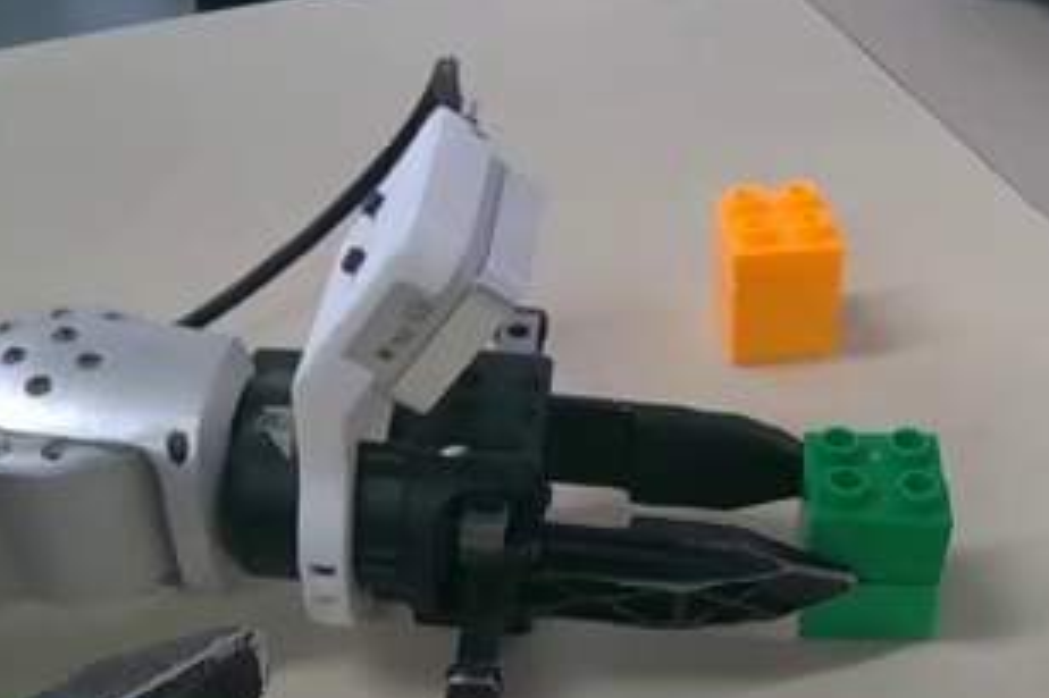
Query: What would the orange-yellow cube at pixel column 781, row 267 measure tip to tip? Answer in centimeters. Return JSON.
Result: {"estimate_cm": 5.0}
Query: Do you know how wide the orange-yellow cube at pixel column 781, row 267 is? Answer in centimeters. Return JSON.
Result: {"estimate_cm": 3.3}
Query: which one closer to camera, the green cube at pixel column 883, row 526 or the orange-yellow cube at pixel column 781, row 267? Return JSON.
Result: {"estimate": "green cube"}
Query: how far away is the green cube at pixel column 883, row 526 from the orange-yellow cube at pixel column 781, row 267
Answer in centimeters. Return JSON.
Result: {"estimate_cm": 10.6}
